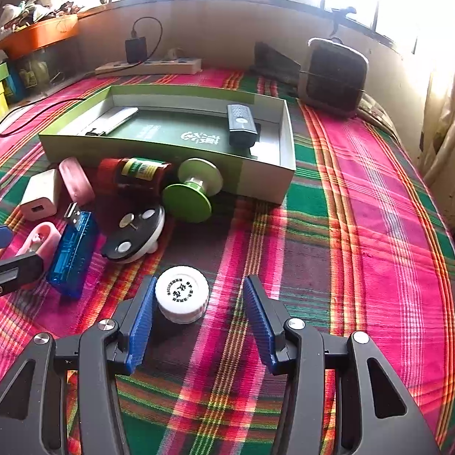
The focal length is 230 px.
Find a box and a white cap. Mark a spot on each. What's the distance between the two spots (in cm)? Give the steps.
Box: at (260, 172), depth: about 15.1 cm
White cap: at (182, 288), depth: about 10.7 cm
Offset in the image plane: about 8.4 cm
Depth offset = 15.1 - 10.7 = 4.4 cm
Distance = sqrt(offset in the image plane^2 + depth offset^2) = sqrt(8.4^2 + 4.4^2) = 9.5 cm
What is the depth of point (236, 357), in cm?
10.2
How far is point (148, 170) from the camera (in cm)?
14.3
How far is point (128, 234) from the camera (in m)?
0.128
